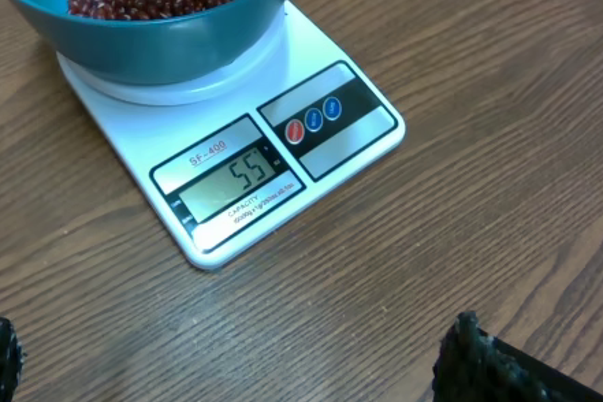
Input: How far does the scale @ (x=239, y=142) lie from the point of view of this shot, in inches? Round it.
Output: Depth: 10 in.
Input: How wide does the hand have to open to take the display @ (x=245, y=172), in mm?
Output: Something like 20 mm.
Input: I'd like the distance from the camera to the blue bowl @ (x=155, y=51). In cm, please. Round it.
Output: I'd say 19 cm.
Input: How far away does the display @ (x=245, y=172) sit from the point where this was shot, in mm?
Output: It's about 243 mm away.
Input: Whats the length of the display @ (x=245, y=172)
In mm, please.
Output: I'd say 51 mm.
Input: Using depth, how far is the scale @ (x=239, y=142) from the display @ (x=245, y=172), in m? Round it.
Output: Just about 0.02 m.
